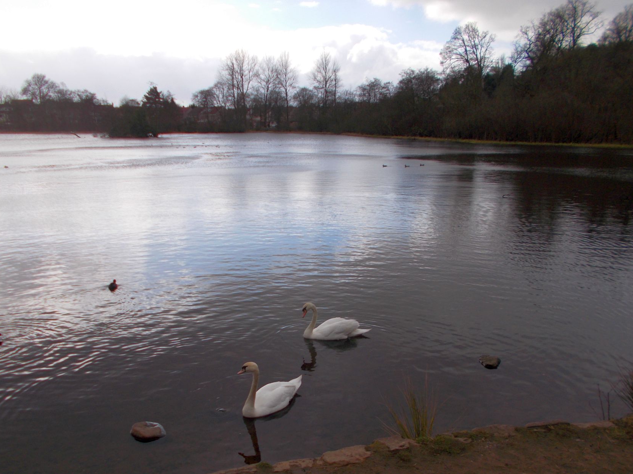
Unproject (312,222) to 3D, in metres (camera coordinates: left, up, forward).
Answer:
(0.14, 0.42, 13.75)

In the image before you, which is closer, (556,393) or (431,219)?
(556,393)

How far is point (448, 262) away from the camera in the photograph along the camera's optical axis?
9.93m

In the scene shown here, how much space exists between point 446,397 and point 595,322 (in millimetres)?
3400

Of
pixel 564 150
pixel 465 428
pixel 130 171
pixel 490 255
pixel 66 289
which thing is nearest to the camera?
pixel 465 428

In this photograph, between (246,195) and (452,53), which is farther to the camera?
(452,53)

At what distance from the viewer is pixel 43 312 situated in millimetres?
7151

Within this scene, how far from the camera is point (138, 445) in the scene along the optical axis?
4.28 m

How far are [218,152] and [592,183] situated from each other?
33962 millimetres

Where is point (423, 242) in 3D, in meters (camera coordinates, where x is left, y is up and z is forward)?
(-2.68, -0.13, 11.57)

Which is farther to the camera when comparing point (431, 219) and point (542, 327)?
point (431, 219)

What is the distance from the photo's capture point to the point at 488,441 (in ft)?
13.2

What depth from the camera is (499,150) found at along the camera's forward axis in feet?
147

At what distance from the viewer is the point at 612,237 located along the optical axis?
12.3m

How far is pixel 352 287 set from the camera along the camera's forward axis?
8493mm

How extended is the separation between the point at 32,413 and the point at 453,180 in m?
22.1

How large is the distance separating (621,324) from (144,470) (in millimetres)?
6844

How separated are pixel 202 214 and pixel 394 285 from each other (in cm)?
832

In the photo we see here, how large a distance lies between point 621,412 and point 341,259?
5.99 m

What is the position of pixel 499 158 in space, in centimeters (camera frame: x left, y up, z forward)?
(-1445, 621, 3662)

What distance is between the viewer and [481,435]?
13.6 feet

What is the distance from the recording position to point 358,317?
23.7 ft

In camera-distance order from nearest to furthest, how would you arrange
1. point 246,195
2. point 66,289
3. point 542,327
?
1. point 542,327
2. point 66,289
3. point 246,195
